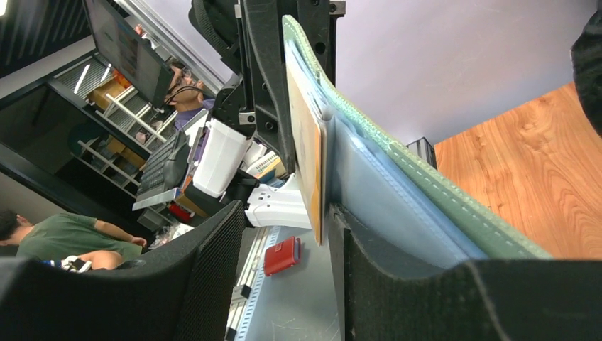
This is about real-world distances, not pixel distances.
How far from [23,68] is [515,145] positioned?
463.0 centimetres

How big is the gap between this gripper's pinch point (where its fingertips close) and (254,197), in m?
0.38

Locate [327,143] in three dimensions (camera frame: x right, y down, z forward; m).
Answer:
(0.011, -0.010, 0.118)

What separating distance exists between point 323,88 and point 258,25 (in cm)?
10.2

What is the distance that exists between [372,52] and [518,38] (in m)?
0.25

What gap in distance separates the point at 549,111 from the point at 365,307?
2.039 feet

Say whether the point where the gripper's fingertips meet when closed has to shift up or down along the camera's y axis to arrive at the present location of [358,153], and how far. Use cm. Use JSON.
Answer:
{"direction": "up", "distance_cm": 2.5}

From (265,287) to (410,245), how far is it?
28.83 inches

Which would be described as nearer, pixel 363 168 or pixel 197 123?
pixel 363 168

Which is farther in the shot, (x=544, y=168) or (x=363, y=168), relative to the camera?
(x=544, y=168)

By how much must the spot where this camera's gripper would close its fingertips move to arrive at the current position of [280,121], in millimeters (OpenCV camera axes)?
(-4, -47, 34)

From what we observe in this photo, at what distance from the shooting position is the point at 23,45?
3.15m

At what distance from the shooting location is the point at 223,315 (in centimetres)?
10.9

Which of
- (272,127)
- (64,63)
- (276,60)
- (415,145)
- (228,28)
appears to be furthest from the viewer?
(64,63)

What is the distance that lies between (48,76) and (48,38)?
0.46 metres

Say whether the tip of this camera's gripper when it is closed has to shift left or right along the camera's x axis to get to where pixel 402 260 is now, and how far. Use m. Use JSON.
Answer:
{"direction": "right", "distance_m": 0.032}

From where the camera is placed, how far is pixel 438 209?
0.279 feet

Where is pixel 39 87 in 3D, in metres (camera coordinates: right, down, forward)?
(-3.070, -0.959, 3.585)

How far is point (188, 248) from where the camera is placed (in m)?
0.09

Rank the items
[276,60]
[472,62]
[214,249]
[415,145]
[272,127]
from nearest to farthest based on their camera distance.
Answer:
1. [214,249]
2. [276,60]
3. [272,127]
4. [472,62]
5. [415,145]

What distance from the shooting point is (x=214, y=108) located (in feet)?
1.16

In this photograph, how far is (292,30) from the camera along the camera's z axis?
144mm

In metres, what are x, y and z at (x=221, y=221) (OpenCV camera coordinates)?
(-0.028, 0.019, 0.111)

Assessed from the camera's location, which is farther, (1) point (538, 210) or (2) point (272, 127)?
(1) point (538, 210)

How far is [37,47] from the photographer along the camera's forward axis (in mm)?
3349

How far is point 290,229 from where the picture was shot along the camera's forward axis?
859 mm

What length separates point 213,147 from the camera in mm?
420
